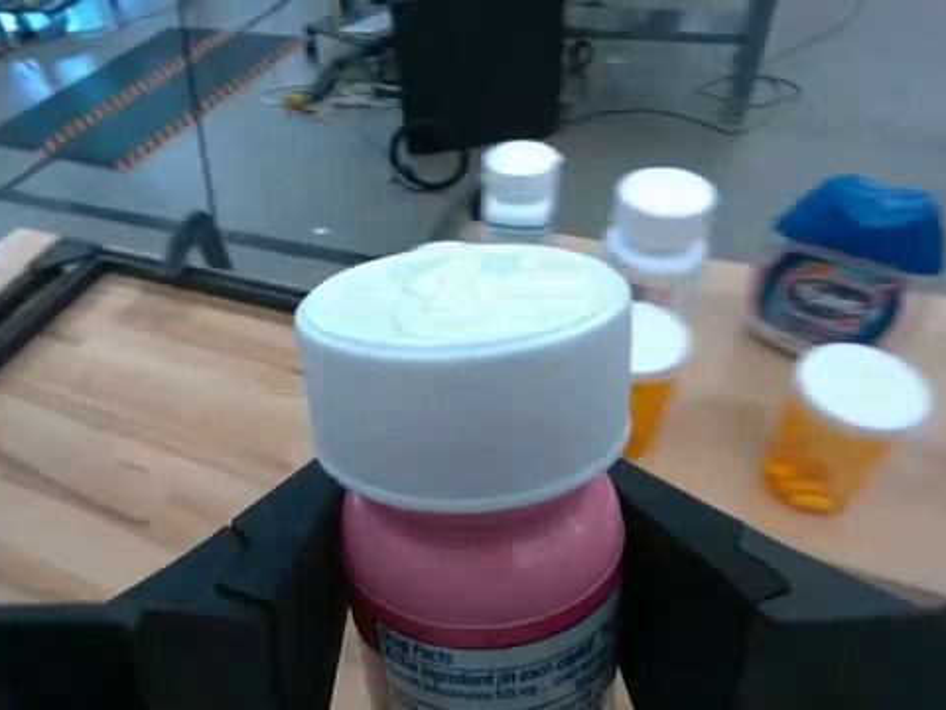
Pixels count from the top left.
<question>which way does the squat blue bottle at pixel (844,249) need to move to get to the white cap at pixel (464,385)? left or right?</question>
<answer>left</answer>
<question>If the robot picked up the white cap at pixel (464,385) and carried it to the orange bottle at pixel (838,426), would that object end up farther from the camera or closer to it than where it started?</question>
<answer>farther</answer>
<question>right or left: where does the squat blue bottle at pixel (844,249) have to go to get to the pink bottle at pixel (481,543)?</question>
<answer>left</answer>
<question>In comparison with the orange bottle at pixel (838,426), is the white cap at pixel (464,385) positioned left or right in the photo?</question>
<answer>left</answer>
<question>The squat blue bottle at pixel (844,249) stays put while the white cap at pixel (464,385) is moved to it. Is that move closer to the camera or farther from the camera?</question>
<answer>farther</answer>
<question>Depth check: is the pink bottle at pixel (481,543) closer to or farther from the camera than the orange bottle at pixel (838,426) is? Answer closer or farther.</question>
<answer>closer</answer>
